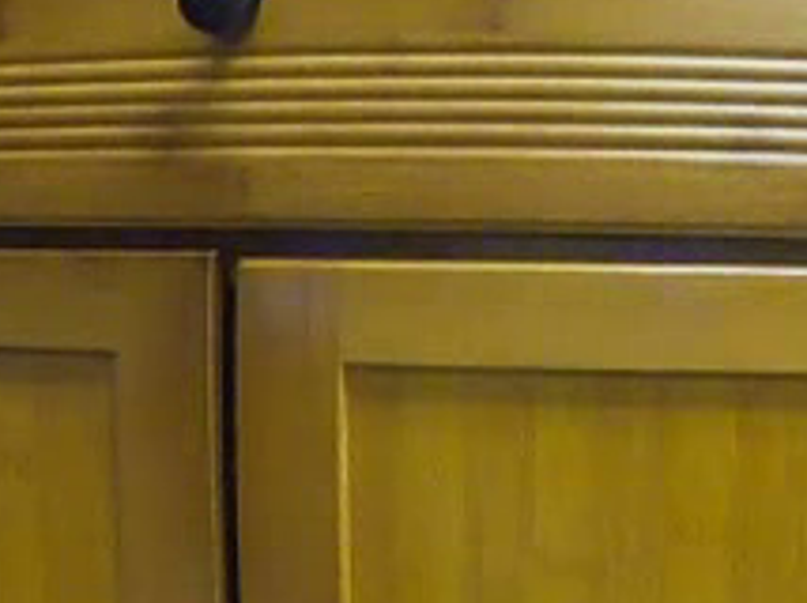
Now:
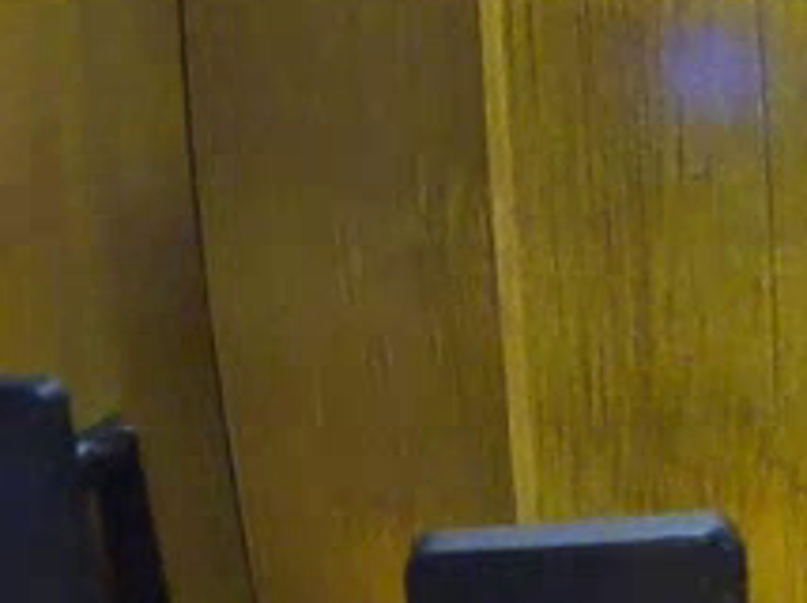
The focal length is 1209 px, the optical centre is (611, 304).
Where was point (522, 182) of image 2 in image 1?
out of view
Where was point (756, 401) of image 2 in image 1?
out of view
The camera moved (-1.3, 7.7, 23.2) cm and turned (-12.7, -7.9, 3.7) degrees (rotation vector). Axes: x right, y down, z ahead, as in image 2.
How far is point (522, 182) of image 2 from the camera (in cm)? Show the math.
Same point in image 1: out of view, so can't triangulate
Depth ≈ 13.1 cm
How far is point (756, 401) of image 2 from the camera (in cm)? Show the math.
Same point in image 1: out of view, so can't triangulate
Depth ≈ 13.8 cm
